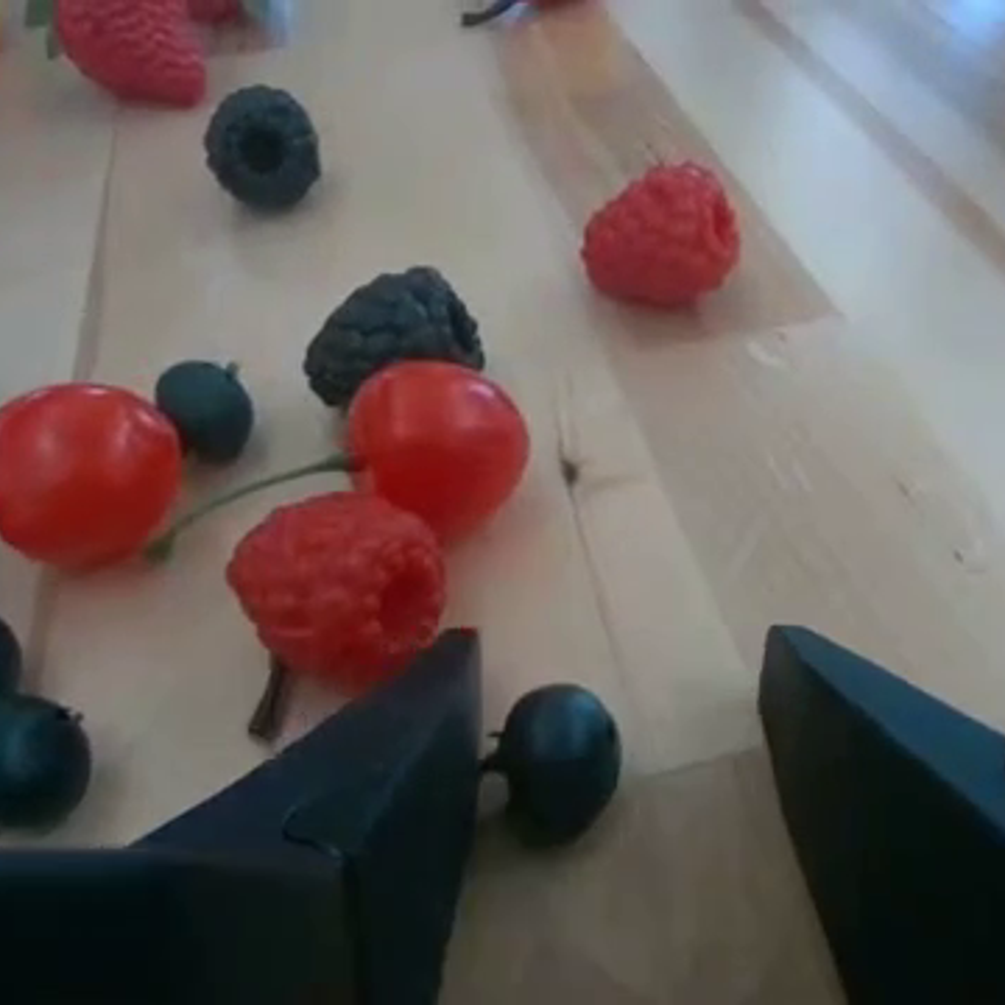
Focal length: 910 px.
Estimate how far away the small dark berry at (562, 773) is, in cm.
9.3
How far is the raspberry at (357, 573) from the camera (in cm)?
10.5
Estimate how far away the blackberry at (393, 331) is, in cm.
13.9
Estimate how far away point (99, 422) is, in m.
0.117
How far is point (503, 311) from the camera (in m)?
0.162
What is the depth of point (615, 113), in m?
0.212
